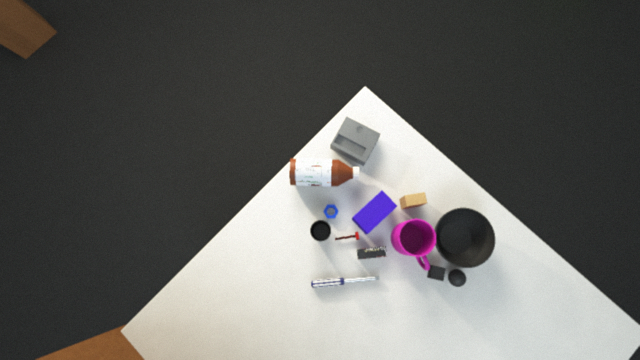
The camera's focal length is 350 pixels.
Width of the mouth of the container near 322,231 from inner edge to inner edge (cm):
4
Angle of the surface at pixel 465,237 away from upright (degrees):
89
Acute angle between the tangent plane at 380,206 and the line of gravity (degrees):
90
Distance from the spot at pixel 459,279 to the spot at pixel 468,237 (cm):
11
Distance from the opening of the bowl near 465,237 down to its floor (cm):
6
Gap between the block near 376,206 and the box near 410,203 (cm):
2
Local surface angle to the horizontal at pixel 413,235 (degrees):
0
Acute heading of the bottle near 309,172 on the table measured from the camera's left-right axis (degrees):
2
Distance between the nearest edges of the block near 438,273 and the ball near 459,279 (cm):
1
